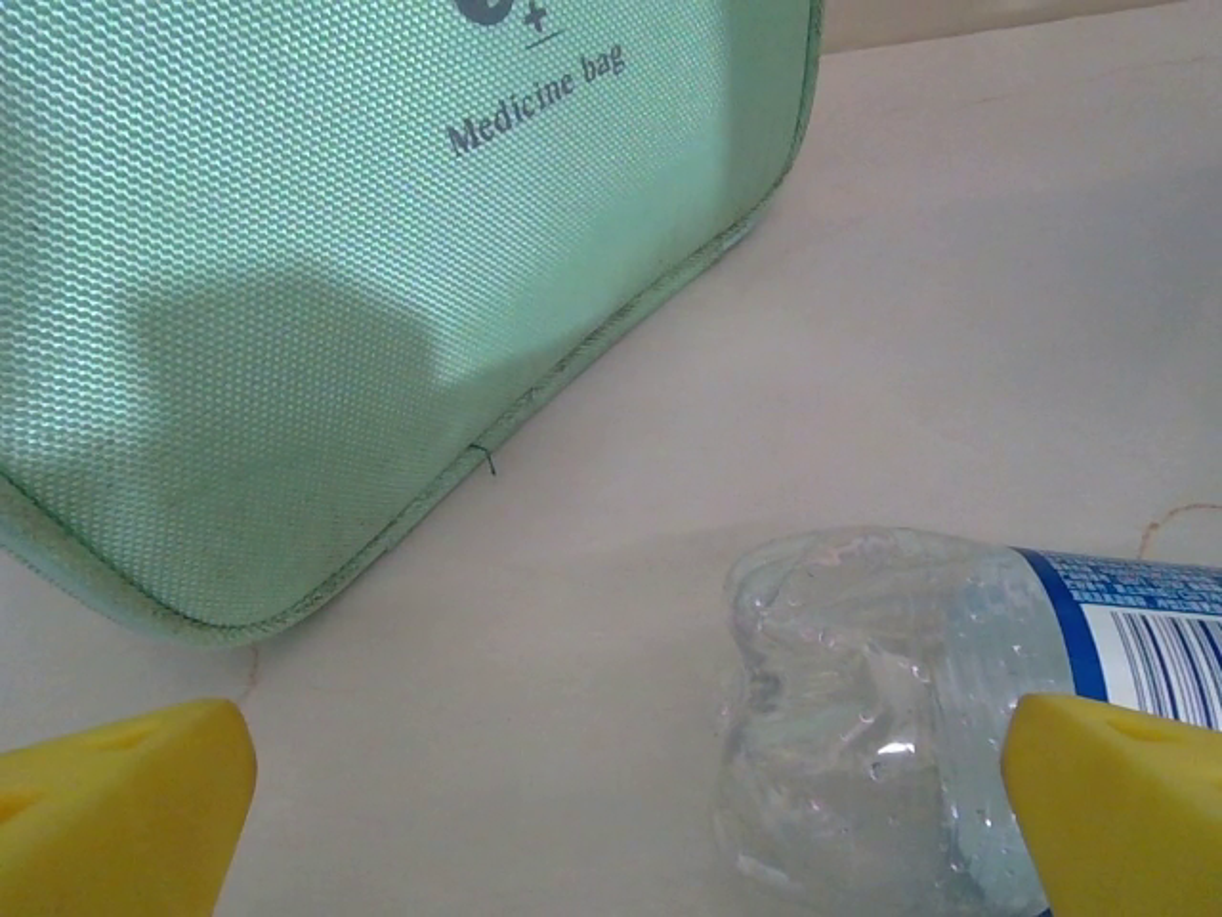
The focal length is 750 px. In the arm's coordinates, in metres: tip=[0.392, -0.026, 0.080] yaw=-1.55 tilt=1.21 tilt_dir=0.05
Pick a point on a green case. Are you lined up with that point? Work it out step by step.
Green case: at (287, 285)
Going straight down, the gripper lands at: (652, 880)
Offset right in the picture ≈ -0.058 m
Offset up in the picture ≈ 0.077 m
Picture right, in the arm's axes = (cos(yaw), sin(yaw)) = (cos(-1.55), sin(-1.55)) = (0.021, -1.000)
Picture up, in the arm's axes = (-sin(yaw), cos(yaw)) = (1.000, 0.021)
Move = offset right × picture right + offset up × picture up = -0.058 × (0.021, -1.000) + 0.077 × (1.000, 0.021) = (0.076, 0.060) m
New position = tip + move = (0.392, -0.026) + (0.076, 0.060) = (0.468, 0.034) m
Length of the move = √(0.076² + 0.060²) = 0.097 m
Lined up (within 0.02 m)? 0.097 ≥ 0.02, so no
